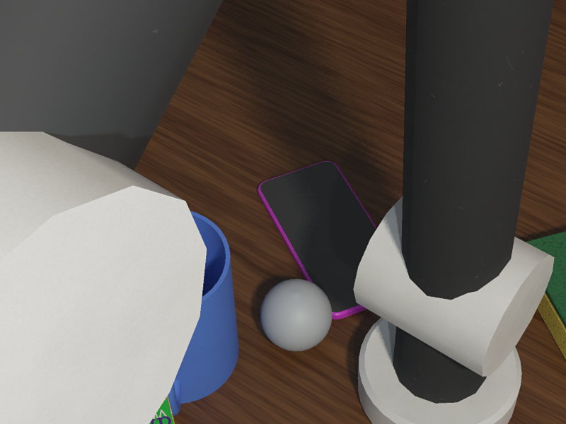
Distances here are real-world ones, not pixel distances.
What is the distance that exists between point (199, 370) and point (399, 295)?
17.4 cm

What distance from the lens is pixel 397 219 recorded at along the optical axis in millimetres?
689

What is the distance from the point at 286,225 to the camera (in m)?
0.904

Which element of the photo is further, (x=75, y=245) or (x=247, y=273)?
(x=247, y=273)

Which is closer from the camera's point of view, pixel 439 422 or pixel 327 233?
pixel 439 422

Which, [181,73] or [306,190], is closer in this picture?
[181,73]

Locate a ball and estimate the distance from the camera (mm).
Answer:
[296, 314], 797 mm

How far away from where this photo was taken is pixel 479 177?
57.0 centimetres

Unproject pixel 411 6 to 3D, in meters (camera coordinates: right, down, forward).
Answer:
(0.059, -0.095, 0.508)

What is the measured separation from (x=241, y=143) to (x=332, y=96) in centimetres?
10.0

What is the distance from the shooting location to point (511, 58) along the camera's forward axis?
502mm

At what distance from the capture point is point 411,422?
754 millimetres

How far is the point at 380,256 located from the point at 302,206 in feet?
0.775

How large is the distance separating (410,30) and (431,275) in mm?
183

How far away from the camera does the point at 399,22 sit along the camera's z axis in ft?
3.535

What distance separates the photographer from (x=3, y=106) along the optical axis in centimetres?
19.9

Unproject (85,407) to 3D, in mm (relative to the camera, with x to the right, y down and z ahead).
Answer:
(-39, 39, 219)

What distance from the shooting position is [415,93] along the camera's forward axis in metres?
0.543
